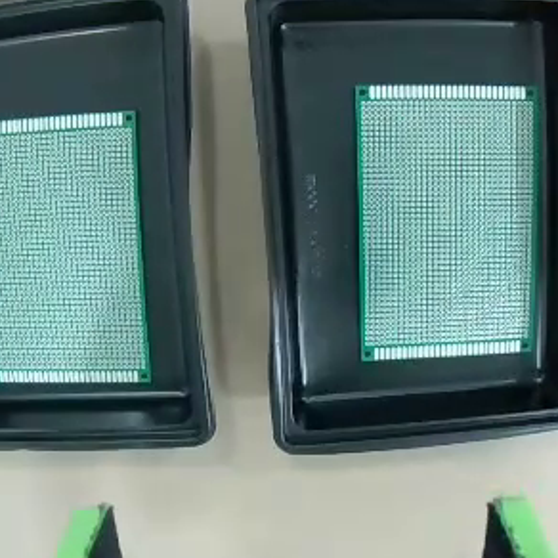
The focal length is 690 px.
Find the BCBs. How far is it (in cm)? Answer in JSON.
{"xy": [444, 222], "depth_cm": 29.4}
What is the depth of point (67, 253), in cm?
29.1
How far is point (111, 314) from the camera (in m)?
0.298
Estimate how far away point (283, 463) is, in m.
0.321
